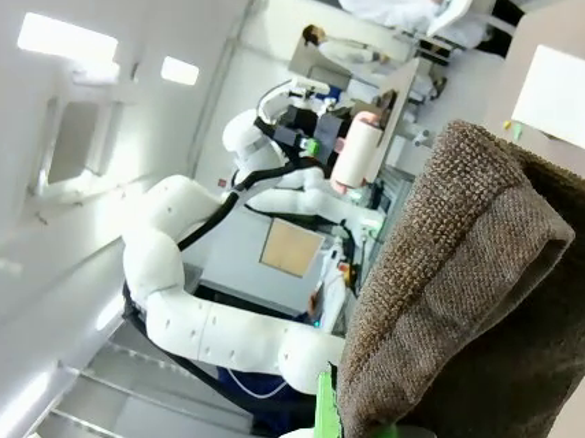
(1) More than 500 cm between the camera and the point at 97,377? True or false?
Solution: false
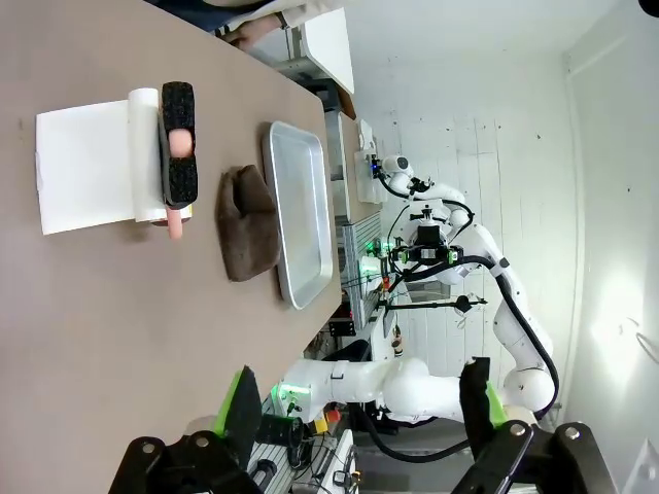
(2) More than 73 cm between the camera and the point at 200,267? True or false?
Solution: false
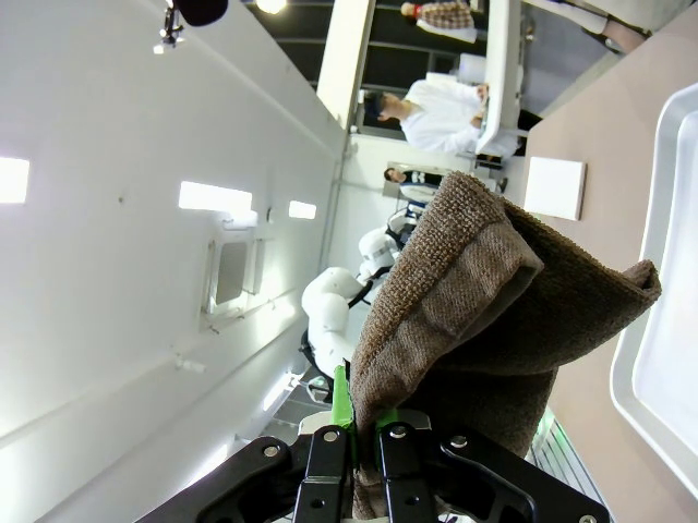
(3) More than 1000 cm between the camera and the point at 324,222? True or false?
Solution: false
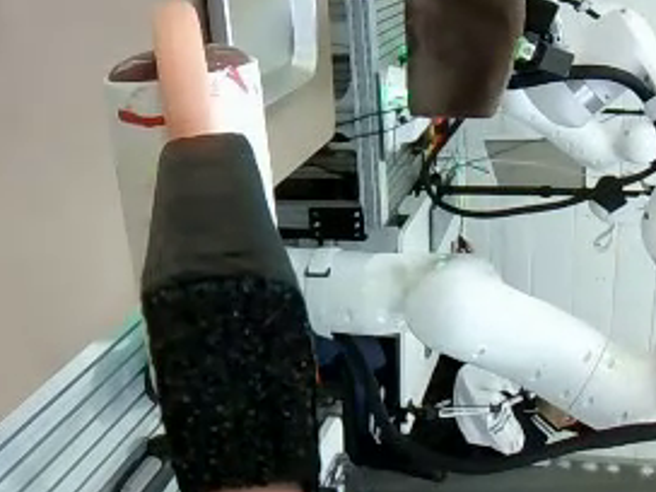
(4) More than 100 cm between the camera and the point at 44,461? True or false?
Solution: false
